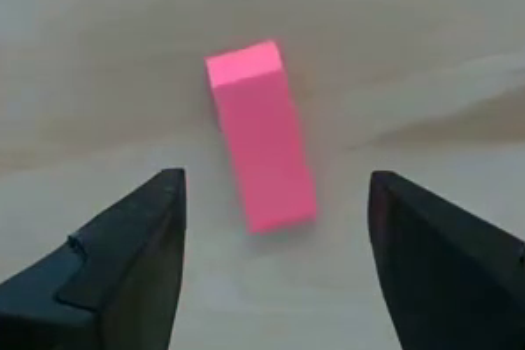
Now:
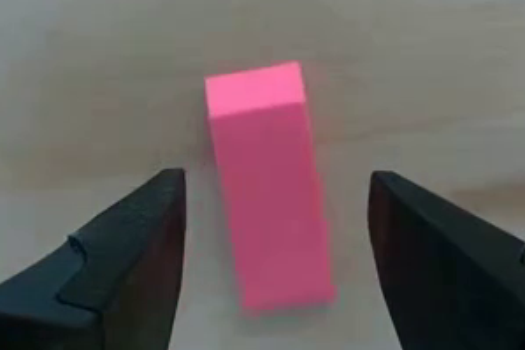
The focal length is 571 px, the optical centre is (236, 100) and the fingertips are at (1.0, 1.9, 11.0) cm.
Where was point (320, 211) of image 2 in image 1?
[303, 150]
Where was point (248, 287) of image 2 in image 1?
[253, 214]
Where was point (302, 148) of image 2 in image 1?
[287, 105]
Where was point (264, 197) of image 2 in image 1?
[258, 143]
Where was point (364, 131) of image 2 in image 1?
[332, 86]
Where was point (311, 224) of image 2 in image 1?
[297, 159]
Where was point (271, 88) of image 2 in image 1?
[256, 62]
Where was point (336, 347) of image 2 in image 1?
[326, 258]
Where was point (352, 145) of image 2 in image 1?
[324, 97]
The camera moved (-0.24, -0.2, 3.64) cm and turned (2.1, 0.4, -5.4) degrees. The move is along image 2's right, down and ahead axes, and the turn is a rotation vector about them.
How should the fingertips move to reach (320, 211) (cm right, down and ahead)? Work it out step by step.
Same point in image 1: (303, 150)
Lens distortion: small
Without the rotation = (303, 150) rotated by (-2.1, -0.4, 5.4) degrees = (293, 177)
Shift in y = 177 - 211 = -34 px
Pixels from centre = 177 - 100 = 77 px
Depth = (focal length · move down - pixels from centre · move ahead) / shift = (571 · (-0.2) - 77 · 3.64) / (-34) = (-114.2 - 280.28) / (-34) = -394.48 / (-34) = 11.6 cm
Right of the camera = (x - centre x) · depth / focal length = (320 - 236) · 11.6 / 571 = 1.7 cm
Down from the camera = (y - centre y) · depth / focal length = (211 - 100) · 11.6 / 571 = 2.3 cm
Offset = (right, down, depth) - fingertips = (1.7, 2.3, 11.6) - (1.0, 1.9, 11.0) = (0.7, 0.4, 0.6) cm
Between the fingers? yes
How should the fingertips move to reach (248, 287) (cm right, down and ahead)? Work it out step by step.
Same point in image 1: (253, 214)
Lens distortion: small
Without the rotation = (253, 214) rotated by (-2.1, -0.4, 5.4) degrees = (237, 237)
Shift in y = 237 - 287 = -50 px
Pixels from centre = 237 - 100 = 137 px
Depth = (focal length · move down - pixels from centre · move ahead) / shift = (571 · (-0.2) - 137 · 3.64) / (-50) = (-114.2 - 498.68) / (-50) = -612.88 / (-50) = 12.3 cm
Right of the camera = (x - centre x) · depth / focal length = (248 - 236) · 12.3 / 571 = 0.3 cm
Down from the camera = (y - centre y) · depth / focal length = (287 - 100) · 12.3 / 571 = 4.0 cm
Offset = (right, down, depth) - fingertips = (0.3, 4.0, 12.3) - (1.0, 1.9, 11.0) = (-0.7, 2.1, 1.3) cm
Between the fingers? no
